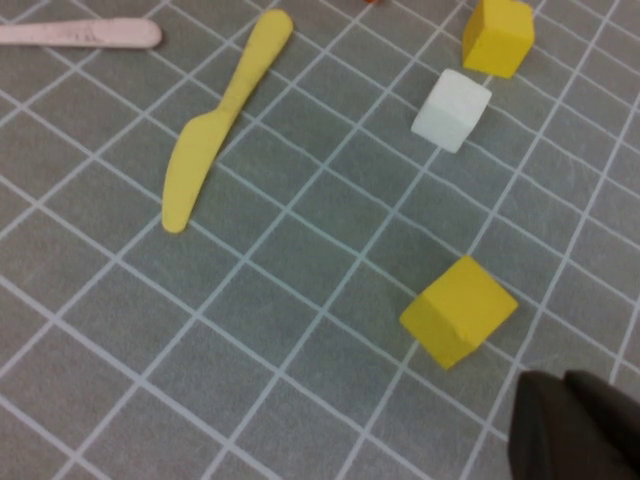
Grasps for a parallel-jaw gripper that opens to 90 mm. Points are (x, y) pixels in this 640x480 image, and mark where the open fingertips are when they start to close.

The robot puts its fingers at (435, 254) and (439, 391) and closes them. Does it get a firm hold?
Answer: Yes

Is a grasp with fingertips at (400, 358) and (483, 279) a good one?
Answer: Yes

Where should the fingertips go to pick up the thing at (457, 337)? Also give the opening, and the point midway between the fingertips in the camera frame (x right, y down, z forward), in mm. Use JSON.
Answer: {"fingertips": [[401, 266], [494, 379]], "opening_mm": 72, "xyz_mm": [65, 34, 306]}

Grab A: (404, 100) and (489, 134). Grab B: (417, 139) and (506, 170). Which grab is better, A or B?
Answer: A

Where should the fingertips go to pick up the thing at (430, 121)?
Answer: [[408, 97], [485, 139]]

